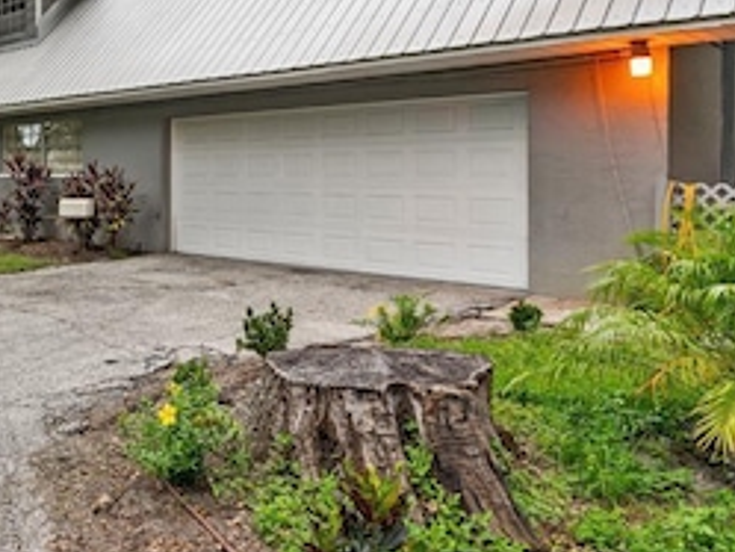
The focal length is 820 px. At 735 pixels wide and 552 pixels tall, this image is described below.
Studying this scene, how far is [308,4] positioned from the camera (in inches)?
343

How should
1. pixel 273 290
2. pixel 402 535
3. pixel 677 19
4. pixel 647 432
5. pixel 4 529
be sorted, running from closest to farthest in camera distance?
pixel 402 535, pixel 4 529, pixel 647 432, pixel 677 19, pixel 273 290

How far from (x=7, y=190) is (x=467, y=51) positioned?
7.56 metres

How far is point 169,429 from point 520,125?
5.58 meters

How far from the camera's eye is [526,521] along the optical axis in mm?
2942

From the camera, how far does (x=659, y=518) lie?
321 cm

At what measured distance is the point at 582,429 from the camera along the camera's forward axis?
3901 mm

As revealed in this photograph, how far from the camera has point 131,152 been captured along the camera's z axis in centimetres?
1032

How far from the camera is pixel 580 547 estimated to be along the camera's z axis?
2932 mm

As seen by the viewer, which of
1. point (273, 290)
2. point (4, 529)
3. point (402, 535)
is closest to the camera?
point (402, 535)

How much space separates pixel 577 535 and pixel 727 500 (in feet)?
2.41

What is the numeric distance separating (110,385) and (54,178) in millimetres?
7469

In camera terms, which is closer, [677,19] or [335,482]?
[335,482]

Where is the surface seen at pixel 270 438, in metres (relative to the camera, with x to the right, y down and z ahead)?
(-0.41, 0.62, 3.32)

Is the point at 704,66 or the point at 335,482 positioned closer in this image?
the point at 335,482

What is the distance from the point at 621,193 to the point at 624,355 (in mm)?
3799

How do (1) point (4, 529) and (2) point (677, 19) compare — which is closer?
(1) point (4, 529)

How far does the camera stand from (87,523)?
2801 millimetres

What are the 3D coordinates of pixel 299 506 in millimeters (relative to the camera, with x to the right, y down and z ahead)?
(-258, 749, 2869)

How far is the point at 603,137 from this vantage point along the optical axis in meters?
7.48

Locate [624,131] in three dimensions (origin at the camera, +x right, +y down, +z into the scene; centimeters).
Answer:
(195, -122, 739)

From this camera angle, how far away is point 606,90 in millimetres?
7425

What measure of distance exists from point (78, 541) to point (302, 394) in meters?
0.92
